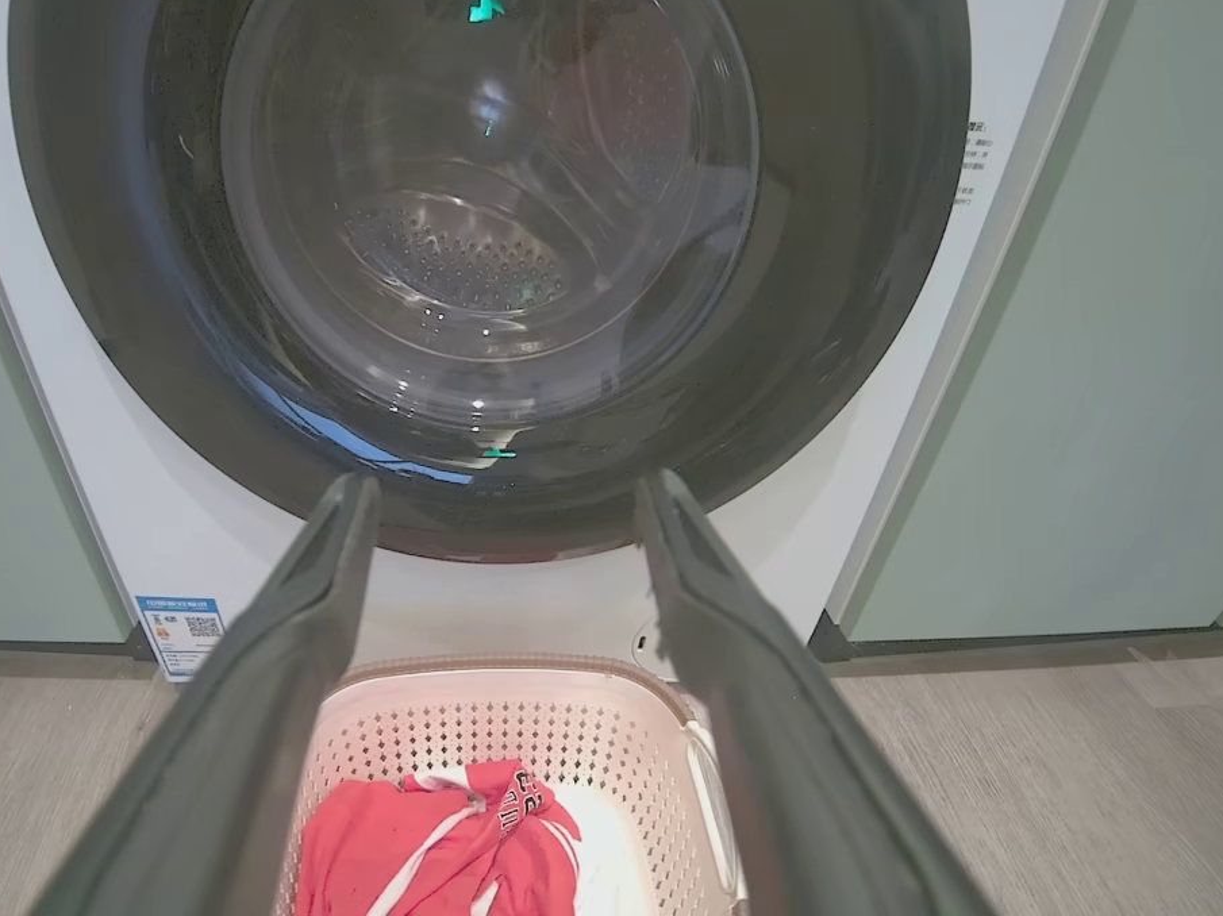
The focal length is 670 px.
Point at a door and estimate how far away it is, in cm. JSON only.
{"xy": [96, 283], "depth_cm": 37.4}
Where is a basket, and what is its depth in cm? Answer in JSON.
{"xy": [502, 719], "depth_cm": 54.3}
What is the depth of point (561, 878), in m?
0.461
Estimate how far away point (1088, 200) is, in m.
0.397
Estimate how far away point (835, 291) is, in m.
0.382
